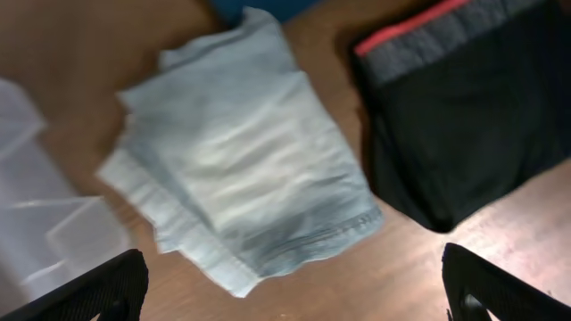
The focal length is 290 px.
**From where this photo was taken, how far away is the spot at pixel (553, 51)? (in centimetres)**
28.2

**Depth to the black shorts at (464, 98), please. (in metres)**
0.281

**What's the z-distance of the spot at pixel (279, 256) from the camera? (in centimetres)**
25.1

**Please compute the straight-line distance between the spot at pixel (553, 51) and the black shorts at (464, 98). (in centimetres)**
10.0

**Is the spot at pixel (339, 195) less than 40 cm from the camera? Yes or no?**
Yes.

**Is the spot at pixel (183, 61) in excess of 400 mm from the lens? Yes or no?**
No.

